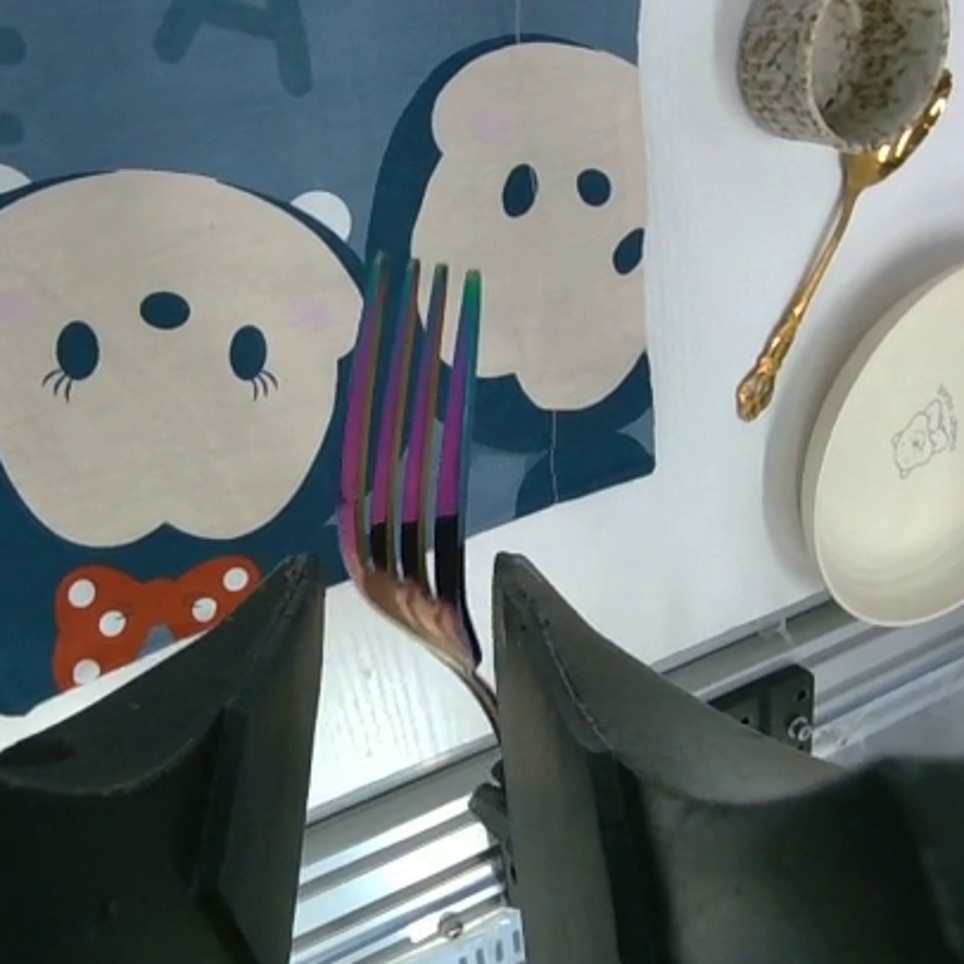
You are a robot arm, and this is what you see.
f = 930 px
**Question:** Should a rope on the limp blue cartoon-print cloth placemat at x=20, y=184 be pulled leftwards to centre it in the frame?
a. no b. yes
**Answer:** a

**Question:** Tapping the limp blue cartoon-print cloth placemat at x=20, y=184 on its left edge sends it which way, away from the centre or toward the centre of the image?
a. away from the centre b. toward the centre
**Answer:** b

